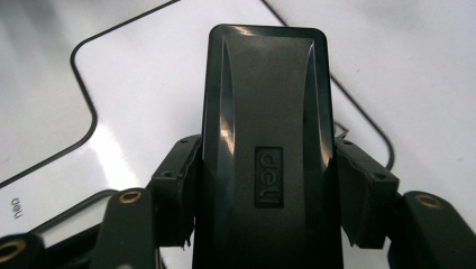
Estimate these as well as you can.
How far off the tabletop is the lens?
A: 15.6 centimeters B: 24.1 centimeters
A
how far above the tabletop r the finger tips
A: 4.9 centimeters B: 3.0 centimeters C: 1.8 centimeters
A
